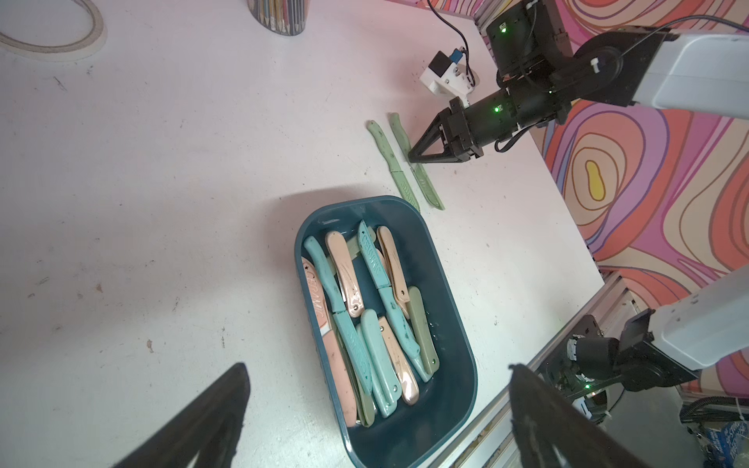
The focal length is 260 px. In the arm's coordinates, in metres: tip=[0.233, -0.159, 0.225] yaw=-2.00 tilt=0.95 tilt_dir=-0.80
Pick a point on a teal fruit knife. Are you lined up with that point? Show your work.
Teal fruit knife: pixel (355, 346)
Going straight down, the gripper lands at: (283, 358)
Gap right in the image ~ 0.070 m
Gap up in the image ~ 0.010 m
Image right, in the arm's axes = (cos(yaw), sin(yaw)) = (cos(-2.00), sin(-2.00)) = (-0.416, -0.909)
Image up, in the arm's axes = (-sin(yaw), cos(yaw)) = (0.909, -0.416)
Move = gap right * image right + gap up * image up = 0.070 * (-0.416, -0.909) + 0.010 * (0.909, -0.416) = (-0.020, -0.068) m
Goal = tip + move = (0.233, -0.159) + (-0.020, -0.068) = (0.213, -0.227) m
Distance to move = sqrt((-0.020)**2 + (-0.068)**2) = 0.071 m
Lined up (within 0.02 m)? 0.071 >= 0.02, so no
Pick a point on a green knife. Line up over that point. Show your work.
Green knife: pixel (402, 182)
Going straight down, the gripper lands at: (283, 358)
Gap right in the image ~ 0.144 m
Gap up in the image ~ 0.229 m
Image right, in the arm's axes = (cos(yaw), sin(yaw)) = (cos(-2.00), sin(-2.00)) = (-0.416, -0.909)
Image up, in the arm's axes = (-sin(yaw), cos(yaw)) = (0.909, -0.416)
Move = gap right * image right + gap up * image up = 0.144 * (-0.416, -0.909) + 0.229 * (0.909, -0.416) = (0.148, -0.226) m
Goal = tip + move = (0.233, -0.159) + (0.148, -0.226) = (0.381, -0.385) m
Distance to move = sqrt(0.148**2 + (-0.226)**2) = 0.270 m
Already lined up (within 0.02 m)? 0.270 >= 0.02, so no
